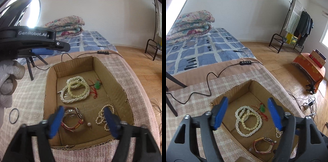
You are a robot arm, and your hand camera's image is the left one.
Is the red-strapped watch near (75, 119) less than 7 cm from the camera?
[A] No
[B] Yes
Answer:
[A]
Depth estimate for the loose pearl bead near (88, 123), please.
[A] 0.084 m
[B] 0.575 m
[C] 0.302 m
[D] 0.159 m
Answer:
[D]
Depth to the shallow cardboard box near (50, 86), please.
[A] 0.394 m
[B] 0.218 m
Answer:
[B]
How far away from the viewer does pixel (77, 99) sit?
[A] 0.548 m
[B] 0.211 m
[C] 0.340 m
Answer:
[B]
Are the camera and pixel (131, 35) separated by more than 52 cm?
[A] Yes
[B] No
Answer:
[A]
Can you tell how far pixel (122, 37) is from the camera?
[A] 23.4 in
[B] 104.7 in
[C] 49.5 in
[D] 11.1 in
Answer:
[C]
